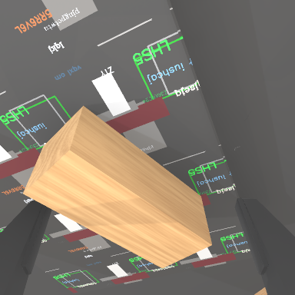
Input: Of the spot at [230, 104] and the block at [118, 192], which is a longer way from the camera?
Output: the spot at [230, 104]
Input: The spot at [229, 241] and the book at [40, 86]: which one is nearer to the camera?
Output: the book at [40, 86]
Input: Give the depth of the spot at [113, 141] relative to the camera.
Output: 12.2 centimeters
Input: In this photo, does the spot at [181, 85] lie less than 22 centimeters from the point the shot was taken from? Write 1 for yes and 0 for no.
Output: 1
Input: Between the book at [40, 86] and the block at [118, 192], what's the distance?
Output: 5.5 centimeters
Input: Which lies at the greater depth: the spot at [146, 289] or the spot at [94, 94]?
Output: the spot at [146, 289]
